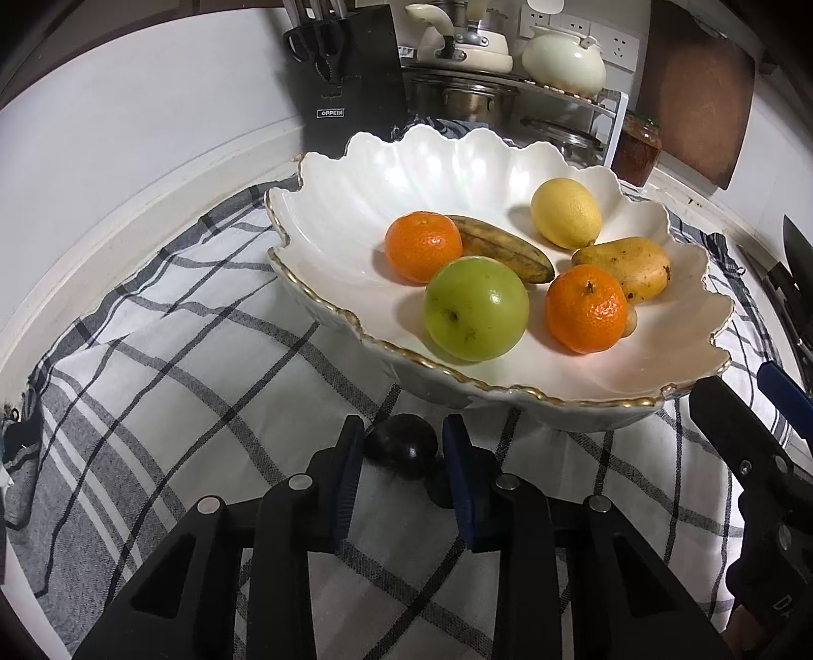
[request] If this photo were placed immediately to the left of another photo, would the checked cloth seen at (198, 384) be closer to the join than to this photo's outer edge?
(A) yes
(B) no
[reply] (B)
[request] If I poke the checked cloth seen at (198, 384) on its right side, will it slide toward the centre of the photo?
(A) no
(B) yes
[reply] (A)
